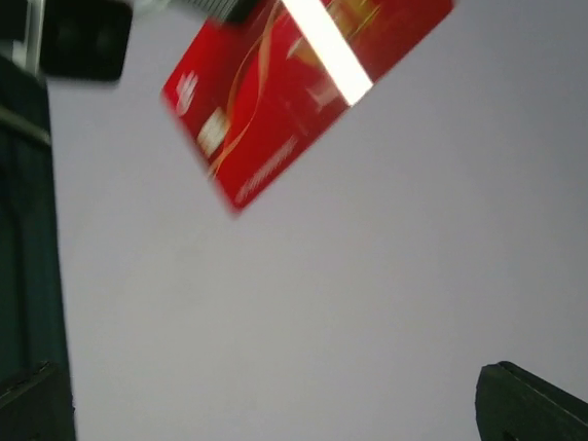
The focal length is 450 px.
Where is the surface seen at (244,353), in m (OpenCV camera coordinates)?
(-0.074, 0.194, 0.644)

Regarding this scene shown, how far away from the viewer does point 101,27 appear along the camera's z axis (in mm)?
191

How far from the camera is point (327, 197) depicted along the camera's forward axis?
668 mm

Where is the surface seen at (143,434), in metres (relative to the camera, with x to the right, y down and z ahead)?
(-0.230, 0.325, 0.655)

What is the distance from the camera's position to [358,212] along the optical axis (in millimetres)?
650

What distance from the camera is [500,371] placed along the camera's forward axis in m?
0.088

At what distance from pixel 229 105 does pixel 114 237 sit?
2.280 feet

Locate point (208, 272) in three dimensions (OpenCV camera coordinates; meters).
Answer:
(-0.136, 0.082, 0.693)

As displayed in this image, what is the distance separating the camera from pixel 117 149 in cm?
80.6

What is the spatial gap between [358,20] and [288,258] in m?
0.564

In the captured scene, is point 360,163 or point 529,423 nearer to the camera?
point 529,423

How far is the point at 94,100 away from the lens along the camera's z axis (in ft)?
2.802

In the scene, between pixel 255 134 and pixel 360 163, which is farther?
pixel 360 163

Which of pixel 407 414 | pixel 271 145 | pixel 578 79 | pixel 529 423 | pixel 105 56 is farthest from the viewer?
pixel 578 79

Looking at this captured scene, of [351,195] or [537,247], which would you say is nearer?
[537,247]

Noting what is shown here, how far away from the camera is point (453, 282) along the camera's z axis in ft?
1.940

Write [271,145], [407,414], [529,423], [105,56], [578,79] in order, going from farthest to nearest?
[578,79]
[407,414]
[105,56]
[271,145]
[529,423]

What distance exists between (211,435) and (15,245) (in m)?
1.452

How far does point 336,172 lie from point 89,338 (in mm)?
492

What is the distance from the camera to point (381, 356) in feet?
1.939

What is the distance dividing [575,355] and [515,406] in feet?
1.812

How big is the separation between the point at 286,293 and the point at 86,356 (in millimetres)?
363

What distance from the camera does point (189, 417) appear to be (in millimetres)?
642
